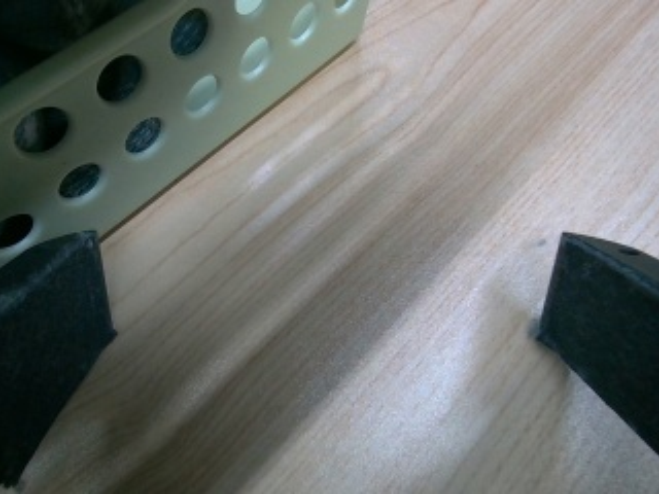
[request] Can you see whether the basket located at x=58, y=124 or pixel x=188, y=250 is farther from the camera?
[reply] pixel x=188, y=250
